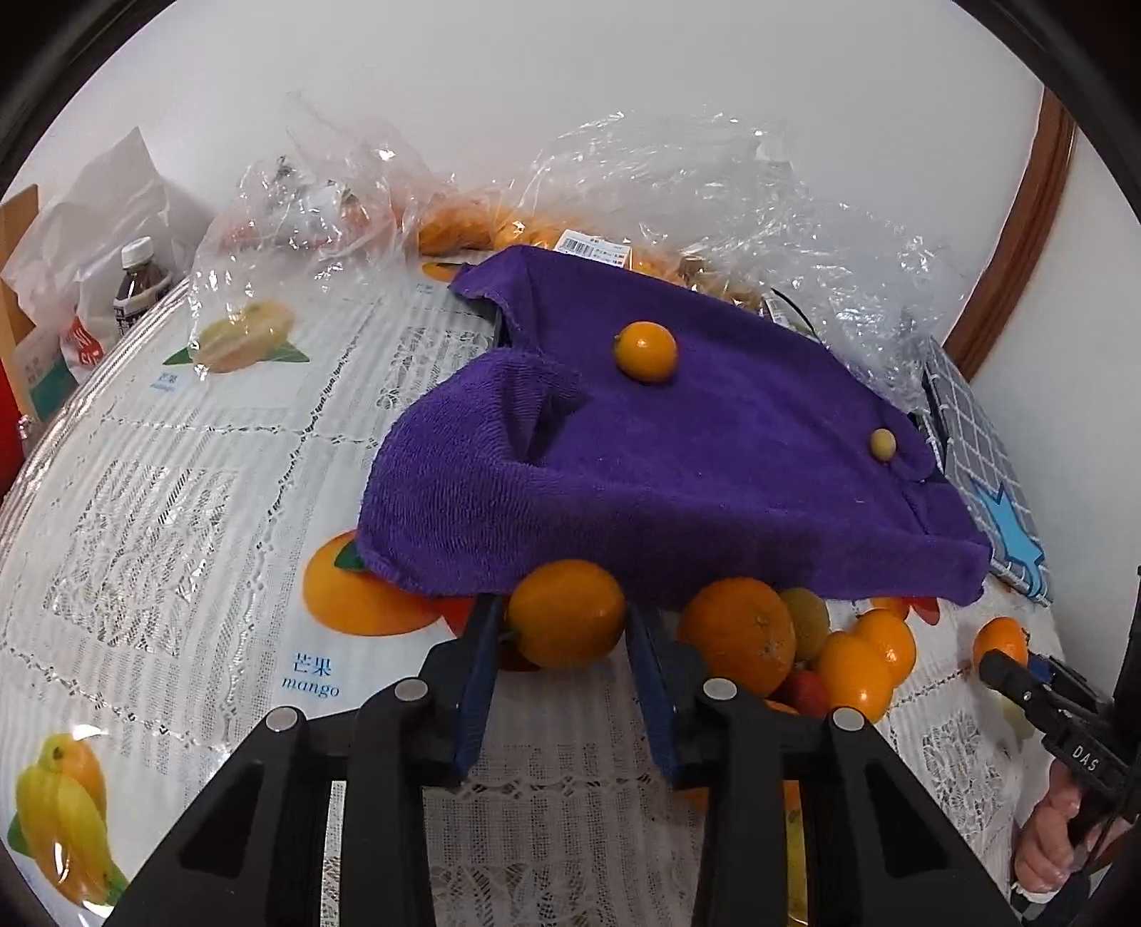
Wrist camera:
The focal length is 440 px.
Does the orange fit in 20 mm of space side to side?
nope
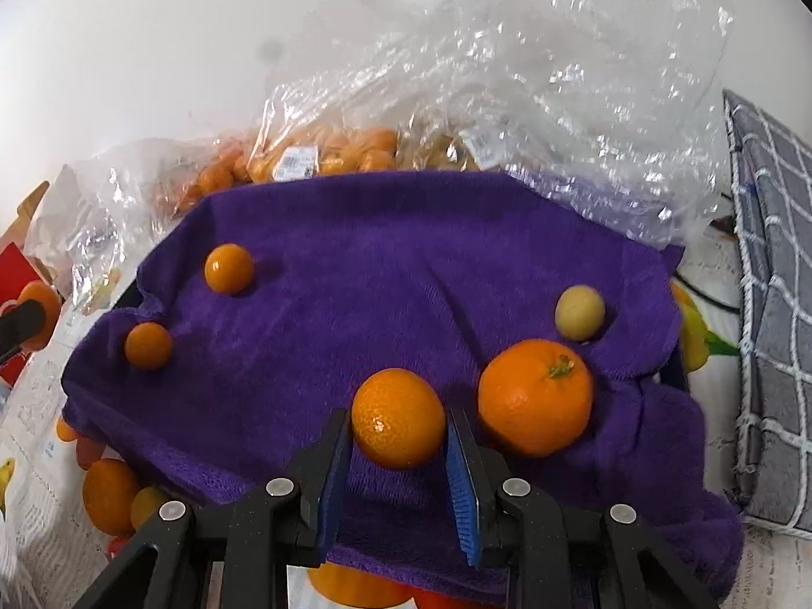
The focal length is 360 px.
Does the middle-sized shiny orange fit in 70 mm of space side to side?
yep
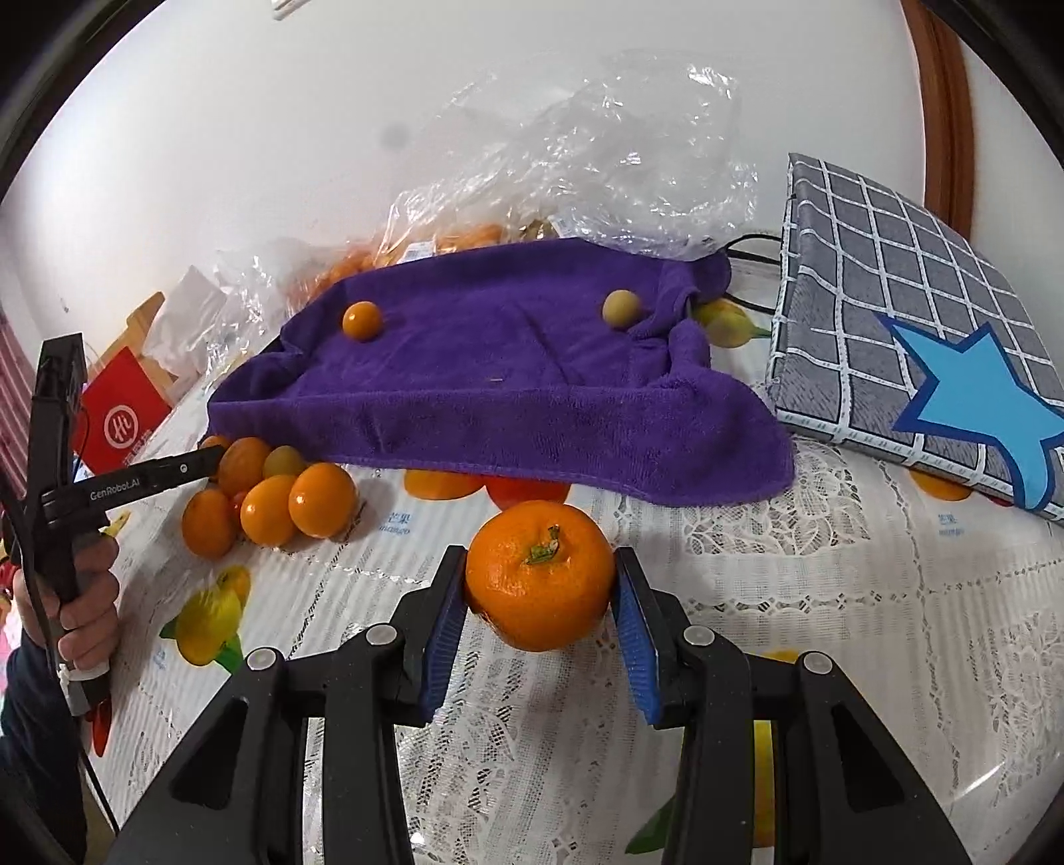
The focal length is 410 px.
Does the tangerine fit in 65 mm of space side to side?
yep
